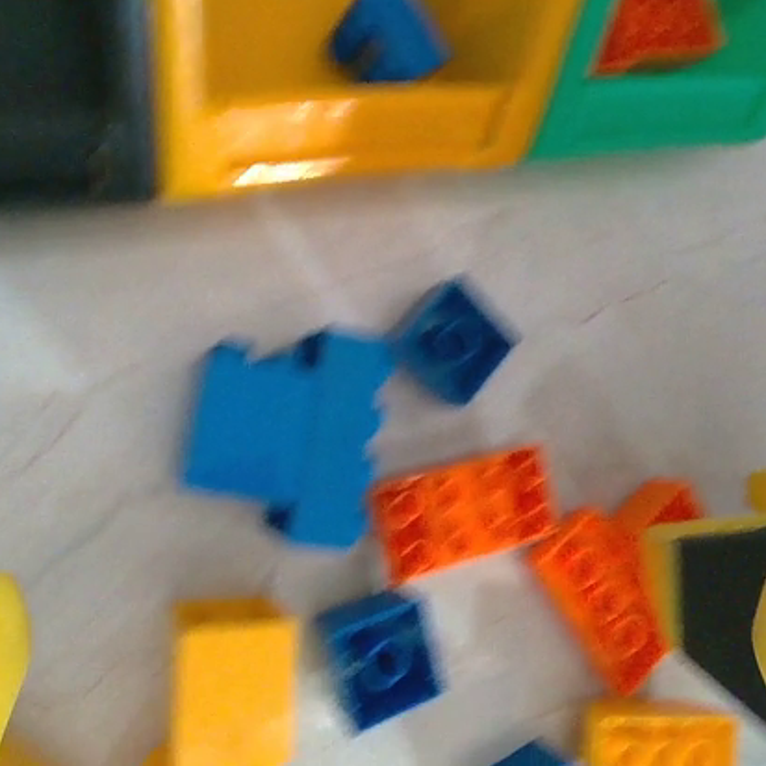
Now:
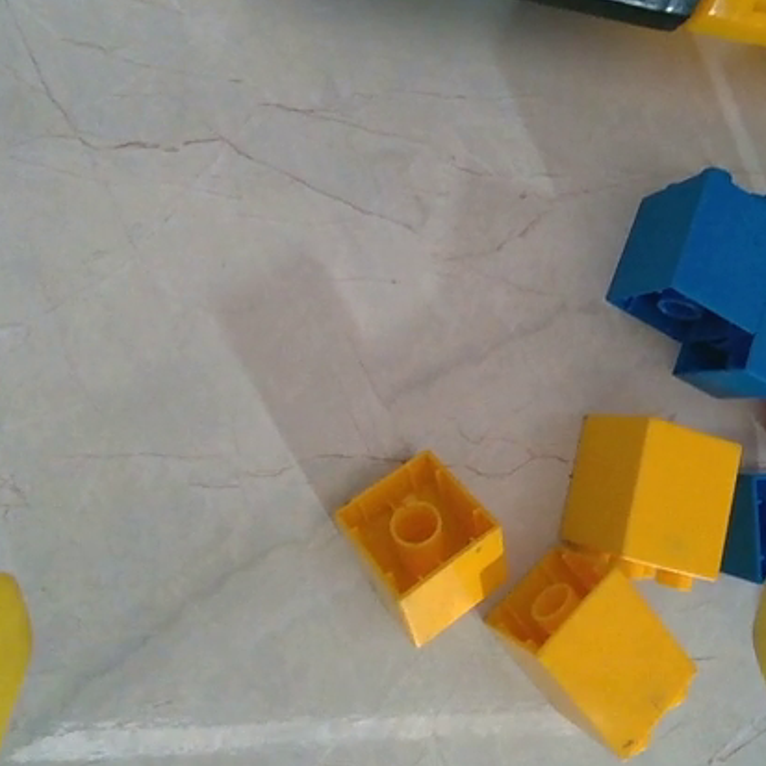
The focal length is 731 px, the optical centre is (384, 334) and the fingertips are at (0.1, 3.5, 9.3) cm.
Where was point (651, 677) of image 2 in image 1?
out of view
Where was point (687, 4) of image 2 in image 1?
[145, 183]
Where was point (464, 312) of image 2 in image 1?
[5, 542]
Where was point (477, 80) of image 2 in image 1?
out of view
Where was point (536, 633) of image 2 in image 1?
out of view
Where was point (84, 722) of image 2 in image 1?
out of view
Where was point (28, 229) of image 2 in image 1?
out of view
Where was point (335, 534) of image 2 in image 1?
out of view
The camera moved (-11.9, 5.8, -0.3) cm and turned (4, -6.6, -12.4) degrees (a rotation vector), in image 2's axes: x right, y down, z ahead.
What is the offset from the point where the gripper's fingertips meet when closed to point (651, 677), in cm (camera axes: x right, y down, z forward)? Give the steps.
Same point in image 1: out of view, so can't triangulate
Depth ~ 18.6 cm
Right of the camera = (x - centre x) * depth / focal length = (651 - 384) * 18.6 / 731 = 6.8 cm
Down from the camera = (y - centre y) * depth / focal length = (677 - 334) * 18.6 / 731 = 8.7 cm
Offset = (right, down, depth) - fingertips = (6.8, 8.7, 18.6) - (0.1, 3.5, 9.3) = (6.7, 5.2, 9.3) cm
Between the fingers? no
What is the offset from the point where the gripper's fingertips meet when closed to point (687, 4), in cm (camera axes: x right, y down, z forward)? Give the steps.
Same point in image 1: (145, 183)
Lens distortion: small
Corrected for the turn = (145, 183) rotated by (-4, 6.6, 12.4) degrees = (268, 202)
Shift in x = 268 - 687 = -419 px
Pixels from centre = 268 - 384 = -116 px
Depth = (focal length * move right - pixels from centre * move ahead) / shift = (731 * (-11.9) - (-116) * (-0.3)) / (-419) = (-8698.9 - 34.8) / (-419) = -8733.7 / (-419) = 20.8 cm
Right of the camera = (x - centre x) * depth / focal length = (687 - 384) * 20.8 / 731 = 8.6 cm
Down from the camera = (y - centre y) * depth / focal length = (4 - 334) * 20.8 / 731 = -9.4 cm
Offset = (right, down, depth) - fingertips = (8.6, -9.4, 20.8) - (0.1, 3.5, 9.3) = (8.5, -12.9, 11.5) cm
Between the fingers? no
